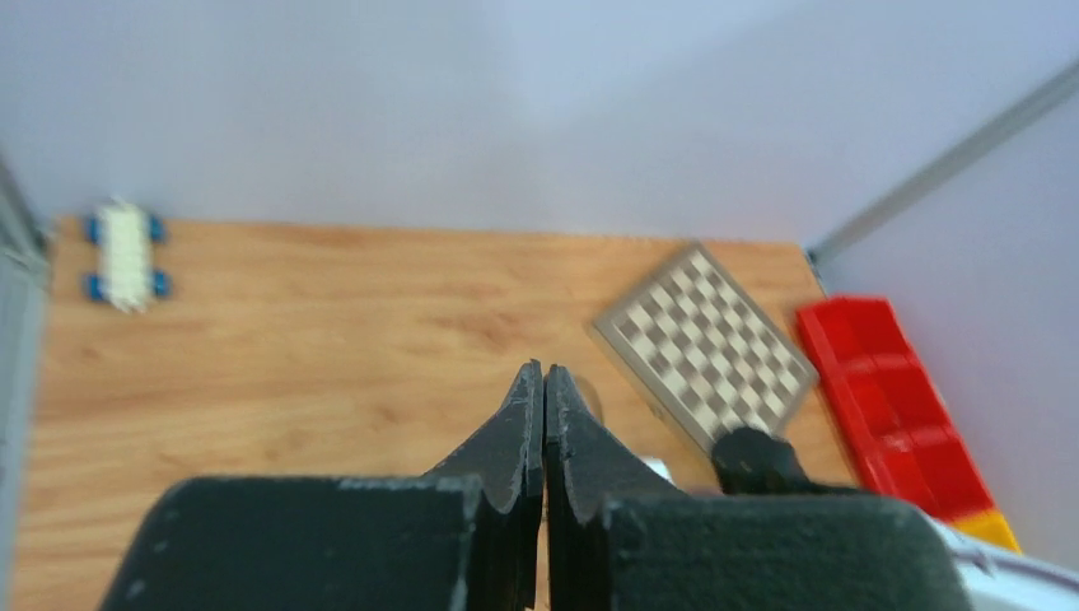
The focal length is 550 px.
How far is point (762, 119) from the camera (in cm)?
68.8
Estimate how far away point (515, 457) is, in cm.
8.4
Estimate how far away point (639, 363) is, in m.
0.725
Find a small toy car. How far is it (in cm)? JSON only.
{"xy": [125, 229], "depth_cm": 52.7}
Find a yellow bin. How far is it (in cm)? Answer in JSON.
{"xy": [986, 527], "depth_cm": 79.5}
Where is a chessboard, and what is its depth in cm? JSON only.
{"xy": [724, 374], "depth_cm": 77.8}
